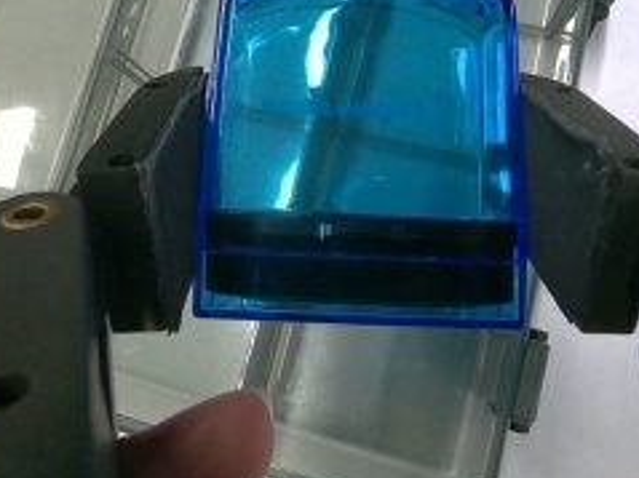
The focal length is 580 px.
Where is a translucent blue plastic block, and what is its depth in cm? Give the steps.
Pixel: (364, 222)
Opposite edges: (207, 131), (522, 143)
Size in the image = sqrt((522 - 207)^2 + (143 - 131)^2) = 315 px
Physical size ≈ 5.2 cm
Depth = focal length * physical size / size in the image = 580 * 5.2 / 315 = 9.6 cm
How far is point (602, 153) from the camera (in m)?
0.08
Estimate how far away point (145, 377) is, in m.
0.19
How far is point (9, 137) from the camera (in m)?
0.21
